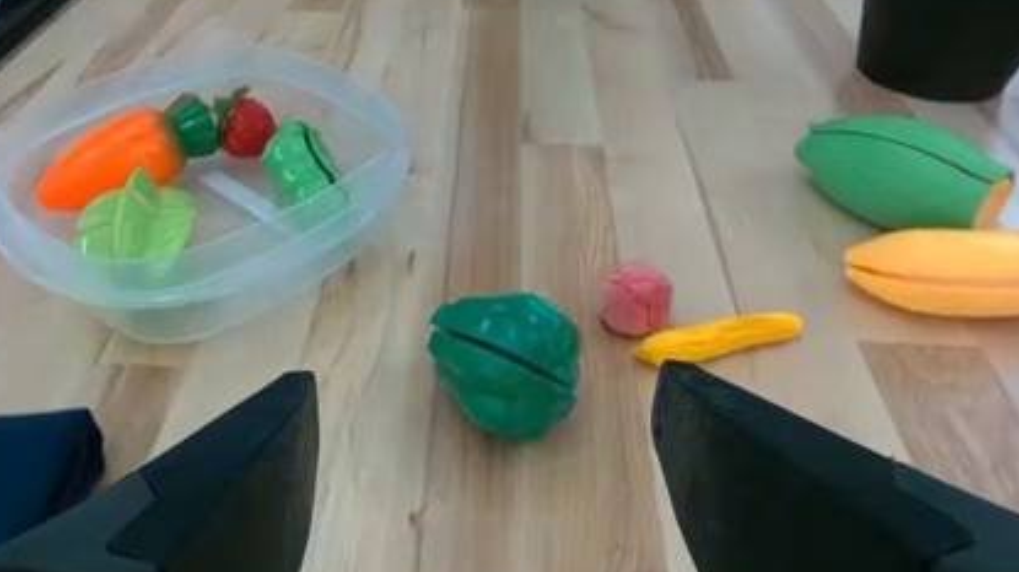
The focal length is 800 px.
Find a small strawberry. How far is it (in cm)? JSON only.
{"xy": [249, 123], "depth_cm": 40.9}
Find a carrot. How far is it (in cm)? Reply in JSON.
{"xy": [101, 155], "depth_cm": 37.3}
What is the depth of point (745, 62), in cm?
50.8
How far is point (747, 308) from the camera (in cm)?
32.6
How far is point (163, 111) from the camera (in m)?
0.399
